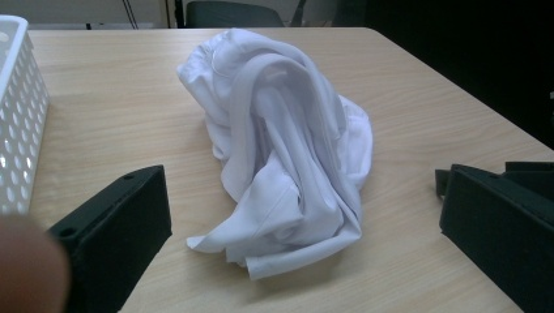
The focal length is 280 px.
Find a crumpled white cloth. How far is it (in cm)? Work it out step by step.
Location: (288, 150)
Endpoints: (271, 40), (284, 271)
Span in pixels = √((284 - 271)² + (271 - 40)²) = 231 px
Physical span ≈ 14.6 cm
Distance = focal length × physical span / span in pixels = 280 × 14.6 / 231 = 17.7 cm
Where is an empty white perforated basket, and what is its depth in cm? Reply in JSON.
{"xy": [20, 118], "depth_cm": 19.4}
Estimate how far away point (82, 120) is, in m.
0.269
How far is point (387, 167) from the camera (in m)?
0.285
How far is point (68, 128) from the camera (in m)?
0.258
